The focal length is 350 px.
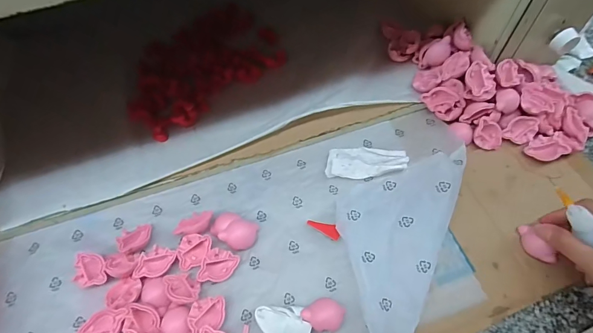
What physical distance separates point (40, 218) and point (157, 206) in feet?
0.353

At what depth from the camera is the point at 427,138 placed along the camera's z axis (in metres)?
0.386

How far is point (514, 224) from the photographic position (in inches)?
13.21

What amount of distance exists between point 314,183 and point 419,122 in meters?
0.143

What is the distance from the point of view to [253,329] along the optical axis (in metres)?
0.295

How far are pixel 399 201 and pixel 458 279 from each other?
8.6cm

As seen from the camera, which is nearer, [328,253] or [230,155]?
[328,253]

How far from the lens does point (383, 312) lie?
27.3cm

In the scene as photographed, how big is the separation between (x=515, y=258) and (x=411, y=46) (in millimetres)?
245

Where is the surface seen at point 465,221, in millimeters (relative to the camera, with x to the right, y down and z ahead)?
(164, 54, 343)

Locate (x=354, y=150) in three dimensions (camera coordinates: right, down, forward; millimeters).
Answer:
(62, -17, 382)

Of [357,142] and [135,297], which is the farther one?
[357,142]

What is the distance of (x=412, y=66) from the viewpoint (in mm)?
420

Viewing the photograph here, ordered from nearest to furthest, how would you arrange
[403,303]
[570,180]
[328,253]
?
[403,303] → [328,253] → [570,180]

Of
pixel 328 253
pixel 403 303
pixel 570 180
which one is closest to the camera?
pixel 403 303

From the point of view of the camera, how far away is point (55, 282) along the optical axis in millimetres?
319

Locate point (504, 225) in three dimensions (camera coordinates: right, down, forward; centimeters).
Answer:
(19.9, 5.6, 33.7)

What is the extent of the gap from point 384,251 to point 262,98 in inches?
8.56

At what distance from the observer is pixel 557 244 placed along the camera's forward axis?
0.963ft

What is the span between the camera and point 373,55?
16.89 inches

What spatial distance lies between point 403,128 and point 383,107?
0.033 metres

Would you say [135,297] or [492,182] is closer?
[135,297]

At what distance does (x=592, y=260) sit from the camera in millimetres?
271
